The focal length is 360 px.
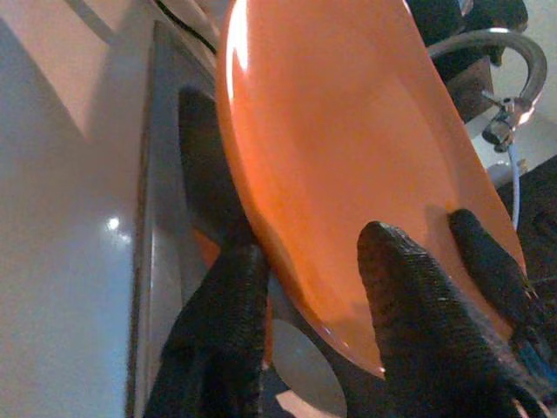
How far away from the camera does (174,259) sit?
15.9cm

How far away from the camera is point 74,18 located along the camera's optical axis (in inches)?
8.73

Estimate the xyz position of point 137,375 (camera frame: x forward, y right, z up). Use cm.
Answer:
(11.3, -4.7, -5.2)

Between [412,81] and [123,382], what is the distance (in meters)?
0.233

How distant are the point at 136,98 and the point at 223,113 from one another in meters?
0.169

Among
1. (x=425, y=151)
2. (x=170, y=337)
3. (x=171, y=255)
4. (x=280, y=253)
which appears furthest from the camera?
(x=425, y=151)

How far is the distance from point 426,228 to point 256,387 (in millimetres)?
165

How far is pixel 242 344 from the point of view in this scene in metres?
0.061

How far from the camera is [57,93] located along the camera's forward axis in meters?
0.166

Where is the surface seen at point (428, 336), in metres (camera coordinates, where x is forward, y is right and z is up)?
(0.061, 0.026, -0.021)

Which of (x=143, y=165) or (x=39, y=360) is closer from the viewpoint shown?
(x=39, y=360)

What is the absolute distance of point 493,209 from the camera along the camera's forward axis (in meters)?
0.236

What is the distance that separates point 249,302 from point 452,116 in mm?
232

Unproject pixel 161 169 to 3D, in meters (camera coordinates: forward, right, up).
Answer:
(0.200, -0.069, 0.026)

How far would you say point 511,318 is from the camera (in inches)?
7.35

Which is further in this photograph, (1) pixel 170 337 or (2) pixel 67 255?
(2) pixel 67 255

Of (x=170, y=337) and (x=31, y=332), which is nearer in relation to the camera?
(x=170, y=337)

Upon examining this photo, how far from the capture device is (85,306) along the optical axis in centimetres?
11.5

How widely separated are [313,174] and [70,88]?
137 mm

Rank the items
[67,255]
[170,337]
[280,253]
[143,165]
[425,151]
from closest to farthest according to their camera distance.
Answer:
[170,337] < [280,253] < [67,255] < [143,165] < [425,151]

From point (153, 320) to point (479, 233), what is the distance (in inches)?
7.15

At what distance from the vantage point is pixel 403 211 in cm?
19.2

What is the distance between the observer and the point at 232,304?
2.62 inches
